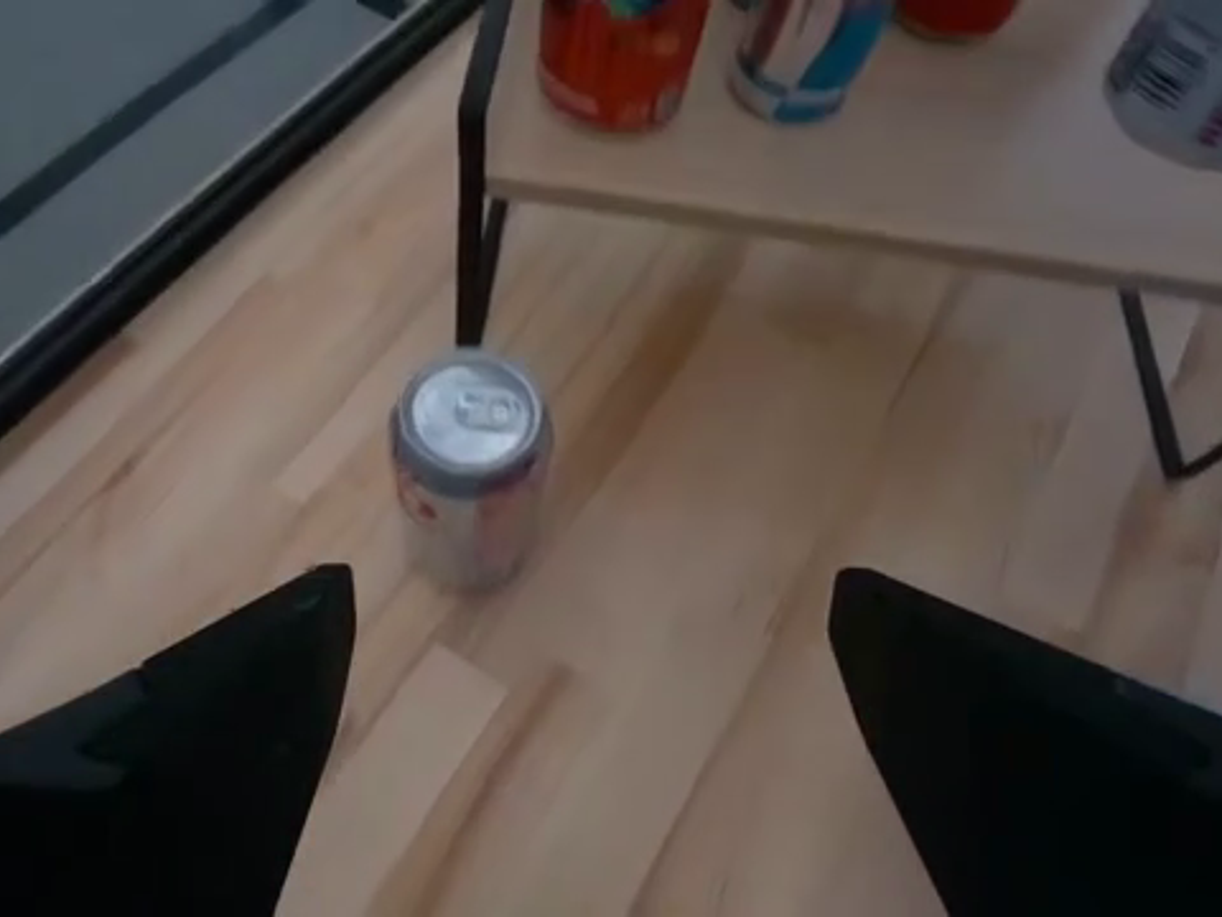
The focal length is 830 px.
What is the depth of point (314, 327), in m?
0.47
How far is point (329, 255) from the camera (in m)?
0.50
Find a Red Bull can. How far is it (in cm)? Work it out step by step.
Location: (787, 54)
Endpoints: (734, 61), (864, 61)
Size in the image = 864 − 734 = 130 px
True size ≈ 5.3 cm
Distance from the camera = focal length × true size ÷ size in the image = 830 × 5.3 ÷ 130 = 33.8 cm
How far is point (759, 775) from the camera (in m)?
0.38
